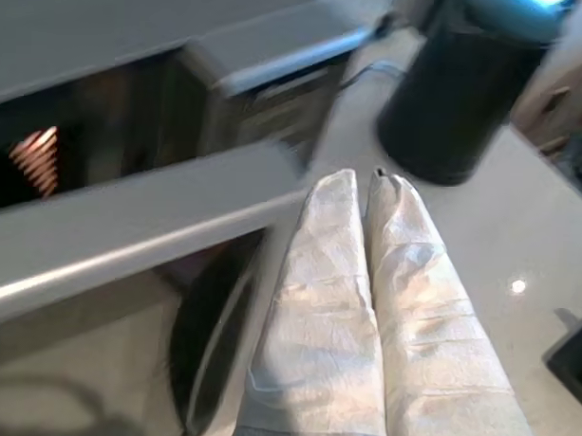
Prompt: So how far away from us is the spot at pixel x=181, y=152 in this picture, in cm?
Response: 31.5 centimetres.

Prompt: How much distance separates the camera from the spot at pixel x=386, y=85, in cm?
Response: 82.9 centimetres.

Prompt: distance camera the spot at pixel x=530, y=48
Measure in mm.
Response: 590 millimetres.

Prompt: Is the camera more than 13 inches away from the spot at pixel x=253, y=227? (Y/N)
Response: N.

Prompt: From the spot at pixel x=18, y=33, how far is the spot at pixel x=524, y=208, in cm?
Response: 62.6 centimetres.

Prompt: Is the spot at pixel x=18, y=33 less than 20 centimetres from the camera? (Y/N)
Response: N.

